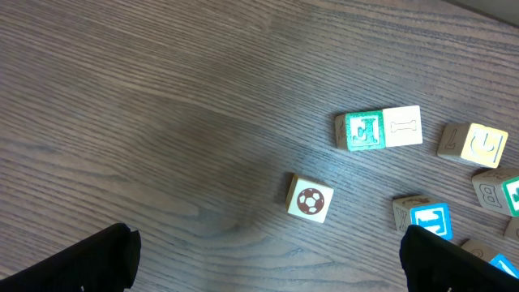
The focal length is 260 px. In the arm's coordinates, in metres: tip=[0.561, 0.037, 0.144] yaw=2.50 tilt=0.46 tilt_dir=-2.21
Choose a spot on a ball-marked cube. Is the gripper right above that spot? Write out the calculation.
Ball-marked cube: pixel (309, 198)
Where the gripper would land: (258, 183)
Offset right in the image ≈ 0.040 m
Offset up in the image ≈ -0.007 m
Image right, in the arm's axes = (cos(yaw), sin(yaw)) = (cos(2.50), sin(2.50)) = (-0.801, 0.598)
Image up, in the arm's axes = (-sin(yaw), cos(yaw)) = (-0.598, -0.801)
Move = offset right × image right + offset up × image up = 0.040 × (-0.801, 0.598) + (-0.007) × (-0.598, -0.801) = (-0.028, 0.030) m
Goal = tip + move = (0.561, 0.037) + (-0.028, 0.030) = (0.533, 0.067) m
Distance to move = √((-0.028)² + 0.030²) = 0.041 m
Lined up (within 0.02 m)? 0.041 ≥ 0.02, so no
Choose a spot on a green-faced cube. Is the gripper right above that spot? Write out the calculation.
Green-faced cube: pixel (496, 183)
Where the gripper would land: (258, 183)
Offset right in the image ≈ 0.195 m
Offset up in the image ≈ 0.005 m
Image right, in the arm's axes = (cos(yaw), sin(yaw)) = (cos(2.50), sin(2.50)) = (-0.801, 0.598)
Image up, in the arm's axes = (-sin(yaw), cos(yaw)) = (-0.598, -0.801)
Move = offset right × image right + offset up × image up = 0.195 × (-0.801, 0.598) + 0.005 × (-0.598, -0.801) = (-0.159, 0.113) m
Goal = tip + move = (0.561, 0.037) + (-0.159, 0.113) = (0.402, 0.150) m
Distance to move = √((-0.159)² + 0.113²) = 0.195 m
Lined up (within 0.02 m)? 0.195 ≥ 0.02, so no
